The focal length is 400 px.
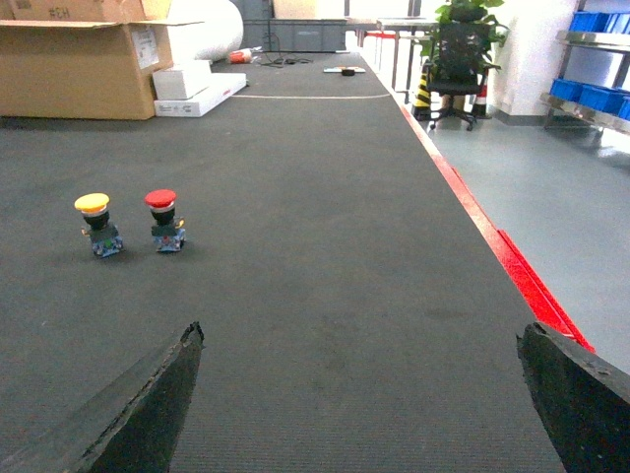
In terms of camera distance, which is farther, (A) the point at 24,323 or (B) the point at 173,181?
(B) the point at 173,181

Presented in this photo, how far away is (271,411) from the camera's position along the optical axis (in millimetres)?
328

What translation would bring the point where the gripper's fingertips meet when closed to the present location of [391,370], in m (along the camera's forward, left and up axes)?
(0.263, -0.054, -0.092)

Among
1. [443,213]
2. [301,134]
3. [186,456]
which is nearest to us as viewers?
[186,456]

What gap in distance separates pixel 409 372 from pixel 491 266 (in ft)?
0.75

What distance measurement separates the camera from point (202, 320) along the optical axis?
41.7 centimetres

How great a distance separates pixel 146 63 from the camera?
1.11 metres

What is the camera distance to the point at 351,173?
0.80 metres

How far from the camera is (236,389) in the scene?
344 mm

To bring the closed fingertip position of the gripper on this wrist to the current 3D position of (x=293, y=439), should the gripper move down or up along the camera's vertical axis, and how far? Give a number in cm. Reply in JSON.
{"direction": "down", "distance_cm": 12.9}

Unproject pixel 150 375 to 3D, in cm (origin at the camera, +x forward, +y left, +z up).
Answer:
(7.7, 3.4, -2.6)

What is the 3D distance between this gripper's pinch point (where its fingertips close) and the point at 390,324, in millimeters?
327

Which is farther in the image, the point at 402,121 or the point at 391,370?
the point at 402,121

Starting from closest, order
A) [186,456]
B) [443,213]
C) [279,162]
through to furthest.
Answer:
[186,456], [443,213], [279,162]

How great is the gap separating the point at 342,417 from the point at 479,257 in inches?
12.32

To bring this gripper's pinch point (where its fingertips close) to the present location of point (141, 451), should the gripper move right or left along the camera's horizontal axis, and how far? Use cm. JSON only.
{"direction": "left", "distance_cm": 4.3}

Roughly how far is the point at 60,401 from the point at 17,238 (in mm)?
340

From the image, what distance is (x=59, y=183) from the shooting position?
74.2cm

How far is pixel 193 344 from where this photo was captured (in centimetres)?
9.4

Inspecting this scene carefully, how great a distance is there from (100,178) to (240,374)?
59.3 cm

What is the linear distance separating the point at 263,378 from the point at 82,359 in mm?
174

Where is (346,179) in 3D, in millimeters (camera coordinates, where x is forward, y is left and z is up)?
(777, -46, 128)

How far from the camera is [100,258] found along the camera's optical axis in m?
0.52

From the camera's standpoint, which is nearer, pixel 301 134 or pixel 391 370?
pixel 391 370

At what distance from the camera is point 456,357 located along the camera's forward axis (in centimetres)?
37.9

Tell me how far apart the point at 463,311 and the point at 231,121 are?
91.2cm

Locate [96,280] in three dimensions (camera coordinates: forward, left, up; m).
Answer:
(0.475, 0.272, -0.043)
